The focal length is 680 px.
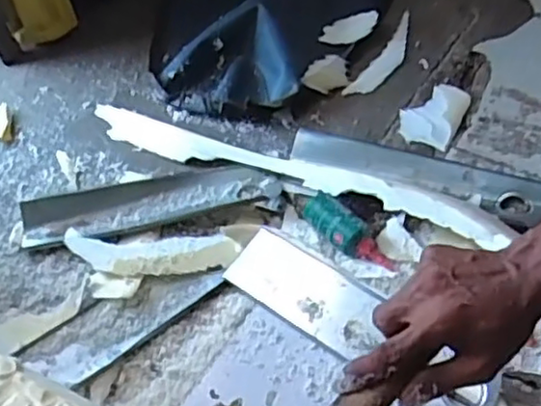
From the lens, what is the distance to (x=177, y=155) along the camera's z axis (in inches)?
34.98

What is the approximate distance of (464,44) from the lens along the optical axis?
97.4cm

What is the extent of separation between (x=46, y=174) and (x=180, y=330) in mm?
309

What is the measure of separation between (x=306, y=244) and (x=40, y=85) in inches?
19.80

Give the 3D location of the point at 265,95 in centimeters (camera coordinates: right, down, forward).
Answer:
(-0.6, -14.8, 94.7)

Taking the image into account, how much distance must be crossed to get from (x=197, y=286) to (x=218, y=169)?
16.5cm

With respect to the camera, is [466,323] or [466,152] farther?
[466,152]

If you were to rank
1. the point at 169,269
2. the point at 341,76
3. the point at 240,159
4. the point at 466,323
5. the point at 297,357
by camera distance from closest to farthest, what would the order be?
the point at 466,323
the point at 297,357
the point at 169,269
the point at 240,159
the point at 341,76

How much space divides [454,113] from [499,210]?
0.17m

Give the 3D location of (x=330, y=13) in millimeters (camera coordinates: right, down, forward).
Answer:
(89, -281, 1010)

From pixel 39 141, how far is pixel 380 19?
0.51m

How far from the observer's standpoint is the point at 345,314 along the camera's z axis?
0.70 metres

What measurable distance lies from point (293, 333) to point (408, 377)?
0.778 feet

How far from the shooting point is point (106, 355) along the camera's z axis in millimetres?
717

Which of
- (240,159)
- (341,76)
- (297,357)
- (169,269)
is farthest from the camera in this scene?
(341,76)

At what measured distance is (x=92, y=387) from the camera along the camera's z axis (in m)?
0.70

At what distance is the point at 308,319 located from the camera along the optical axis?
2.318 ft

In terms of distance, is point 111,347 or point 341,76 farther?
point 341,76

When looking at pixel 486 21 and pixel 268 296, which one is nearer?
pixel 268 296

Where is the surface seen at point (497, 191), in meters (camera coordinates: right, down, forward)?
(0.259, -0.013, 0.773)

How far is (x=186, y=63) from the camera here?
95.8 centimetres

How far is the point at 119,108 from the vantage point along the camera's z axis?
0.94 meters

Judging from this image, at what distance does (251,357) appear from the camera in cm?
69.8
